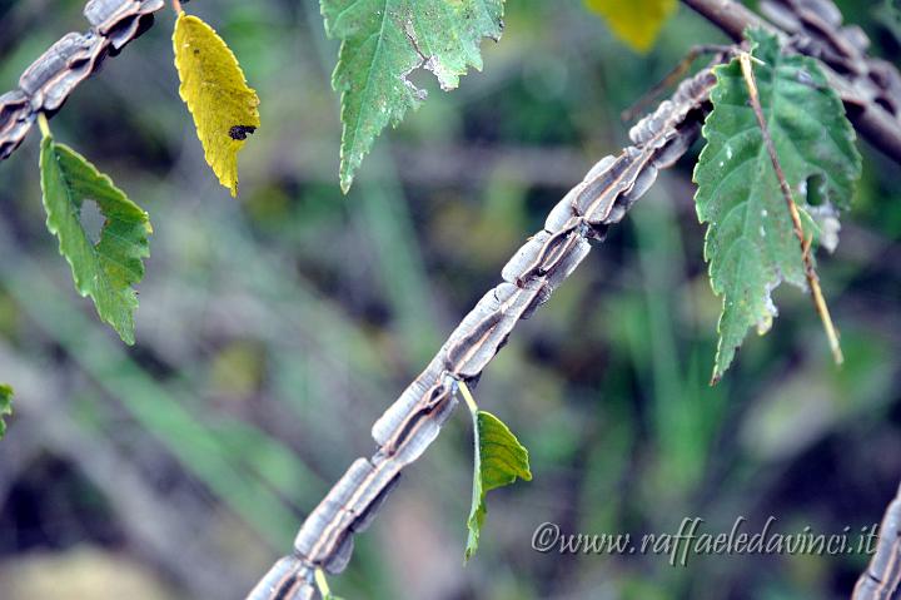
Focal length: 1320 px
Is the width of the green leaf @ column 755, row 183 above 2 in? Nope
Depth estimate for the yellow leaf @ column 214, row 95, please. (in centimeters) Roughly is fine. About 19 cm
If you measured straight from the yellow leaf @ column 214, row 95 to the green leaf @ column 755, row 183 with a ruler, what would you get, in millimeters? About 81 mm
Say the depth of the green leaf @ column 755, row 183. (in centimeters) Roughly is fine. About 20 cm
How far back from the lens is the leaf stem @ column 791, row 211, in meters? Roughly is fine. About 0.20 m
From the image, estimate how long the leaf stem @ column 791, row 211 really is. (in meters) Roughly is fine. About 0.05 m
